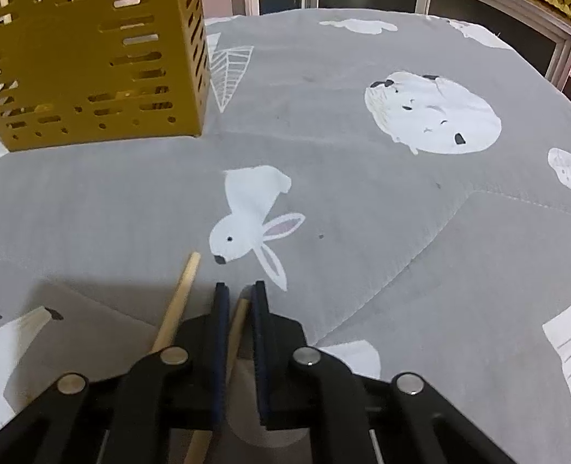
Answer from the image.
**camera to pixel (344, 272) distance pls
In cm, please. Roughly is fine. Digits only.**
14

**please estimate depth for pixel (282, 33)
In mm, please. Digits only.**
257

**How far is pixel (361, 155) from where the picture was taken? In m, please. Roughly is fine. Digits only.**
0.18

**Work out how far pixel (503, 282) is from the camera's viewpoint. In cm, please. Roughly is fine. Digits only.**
14

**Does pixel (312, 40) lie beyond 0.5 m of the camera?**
nope

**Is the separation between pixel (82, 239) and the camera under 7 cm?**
nope

